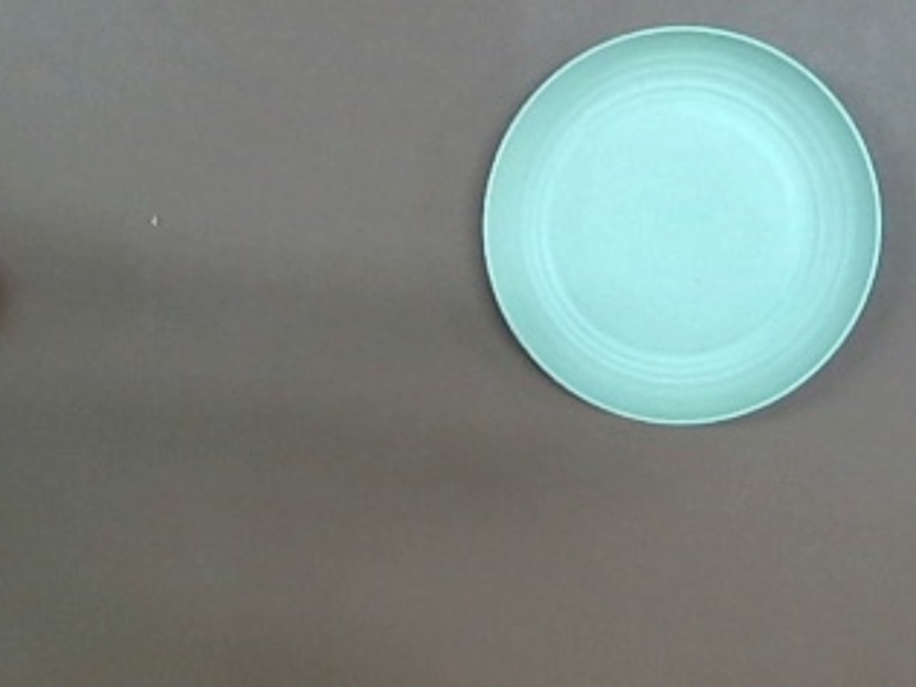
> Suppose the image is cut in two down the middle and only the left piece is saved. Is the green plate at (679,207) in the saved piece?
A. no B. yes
A.
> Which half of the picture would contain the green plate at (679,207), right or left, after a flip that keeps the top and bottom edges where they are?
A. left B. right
A.
